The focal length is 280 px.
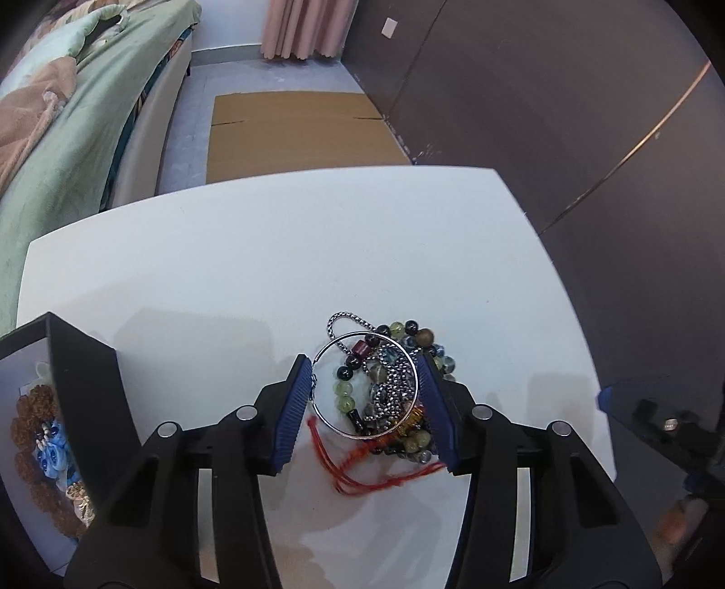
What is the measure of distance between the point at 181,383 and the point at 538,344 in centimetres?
23.3

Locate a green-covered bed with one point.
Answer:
(77, 150)

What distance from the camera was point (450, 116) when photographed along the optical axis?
27.51 inches

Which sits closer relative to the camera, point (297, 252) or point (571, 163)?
point (297, 252)

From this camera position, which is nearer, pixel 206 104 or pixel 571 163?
pixel 571 163

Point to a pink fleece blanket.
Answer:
(27, 113)

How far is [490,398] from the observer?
0.502 ft

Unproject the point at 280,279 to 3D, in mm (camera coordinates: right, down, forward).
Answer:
(-45, -6, 147)

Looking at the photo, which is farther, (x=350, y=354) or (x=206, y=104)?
(x=206, y=104)

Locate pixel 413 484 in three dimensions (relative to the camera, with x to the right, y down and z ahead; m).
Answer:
(0.027, 0.103, 0.121)

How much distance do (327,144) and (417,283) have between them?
2.803ft

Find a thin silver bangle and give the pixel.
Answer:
(363, 385)

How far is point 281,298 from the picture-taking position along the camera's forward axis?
0.469 feet

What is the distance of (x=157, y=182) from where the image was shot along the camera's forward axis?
0.621 m

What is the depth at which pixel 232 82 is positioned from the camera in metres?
0.905

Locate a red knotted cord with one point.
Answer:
(362,488)

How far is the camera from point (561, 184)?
1.520 ft

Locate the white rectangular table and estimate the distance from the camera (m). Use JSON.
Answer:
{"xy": [272, 263], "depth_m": 0.149}

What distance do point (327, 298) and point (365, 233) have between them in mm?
52

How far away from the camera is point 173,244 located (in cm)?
13.4

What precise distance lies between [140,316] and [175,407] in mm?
52

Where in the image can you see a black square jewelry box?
(86,390)

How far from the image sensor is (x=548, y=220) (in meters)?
0.520
